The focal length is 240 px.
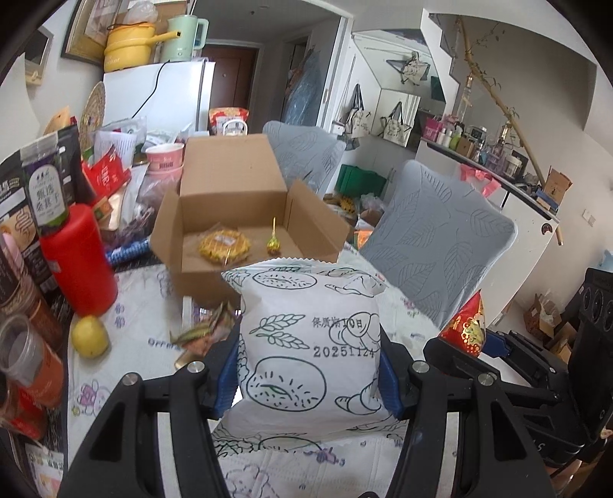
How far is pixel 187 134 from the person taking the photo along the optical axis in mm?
515

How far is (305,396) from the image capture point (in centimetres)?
7.1

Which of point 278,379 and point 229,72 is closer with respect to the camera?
point 278,379

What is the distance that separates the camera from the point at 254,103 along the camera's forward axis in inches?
118.25

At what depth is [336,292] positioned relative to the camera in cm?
9.5

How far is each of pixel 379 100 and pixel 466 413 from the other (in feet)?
8.37

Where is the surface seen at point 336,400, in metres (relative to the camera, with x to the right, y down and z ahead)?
(0.011, 0.050, 0.072)

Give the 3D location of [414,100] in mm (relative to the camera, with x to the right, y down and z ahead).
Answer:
(1226, -1794, 1997)

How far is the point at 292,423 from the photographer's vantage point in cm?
6.9

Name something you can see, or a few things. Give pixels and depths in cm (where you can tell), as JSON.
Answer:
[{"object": "open cardboard box", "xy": [234, 199], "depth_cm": 45.5}, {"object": "white fridge", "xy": [161, 92], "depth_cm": 64.0}, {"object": "gold-wrapped lollipop", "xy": [273, 243], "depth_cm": 43.2}, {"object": "white snack bag", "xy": [307, 345], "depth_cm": 7.9}, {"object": "lemon", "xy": [90, 335]}, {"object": "red canister", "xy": [79, 261]}]

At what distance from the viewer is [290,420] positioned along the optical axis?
0.227 feet

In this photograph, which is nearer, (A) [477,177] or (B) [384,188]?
(A) [477,177]

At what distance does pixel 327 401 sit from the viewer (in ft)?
0.23

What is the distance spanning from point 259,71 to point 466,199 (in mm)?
3656

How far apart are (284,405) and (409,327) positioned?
1.118ft

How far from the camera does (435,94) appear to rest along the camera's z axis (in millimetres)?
1938

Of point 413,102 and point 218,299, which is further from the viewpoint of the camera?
point 413,102

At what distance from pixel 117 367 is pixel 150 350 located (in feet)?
0.18
